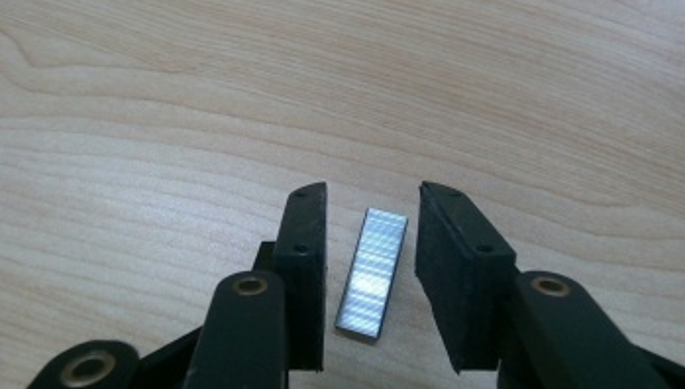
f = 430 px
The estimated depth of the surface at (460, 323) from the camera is 7.4 cm.
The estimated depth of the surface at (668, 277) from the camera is 12.7 cm.
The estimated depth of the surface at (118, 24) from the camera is 17.2 cm.
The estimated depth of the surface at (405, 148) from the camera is 14.6 cm.
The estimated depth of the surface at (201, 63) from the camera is 16.2 cm.
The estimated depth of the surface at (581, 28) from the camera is 16.4 cm.
